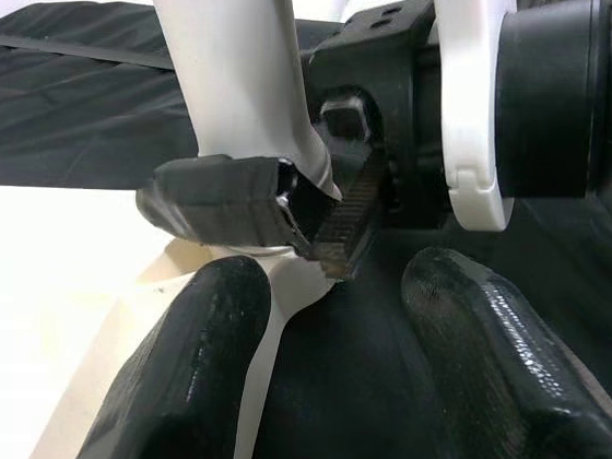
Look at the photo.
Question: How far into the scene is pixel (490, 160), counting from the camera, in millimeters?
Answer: 97

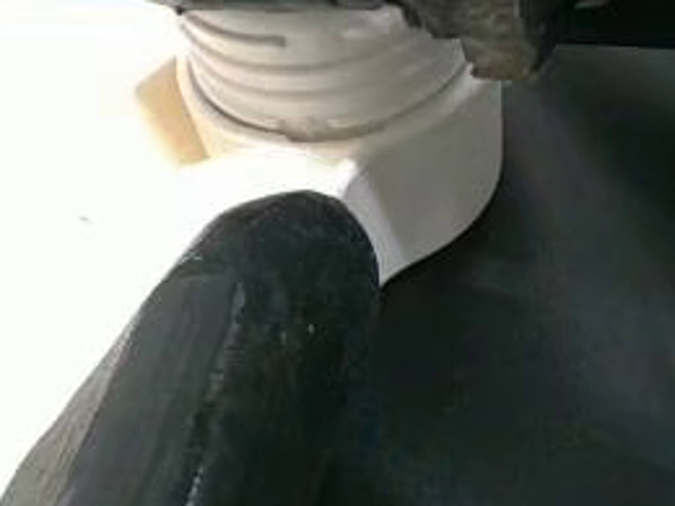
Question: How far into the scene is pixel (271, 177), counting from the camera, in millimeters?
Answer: 161

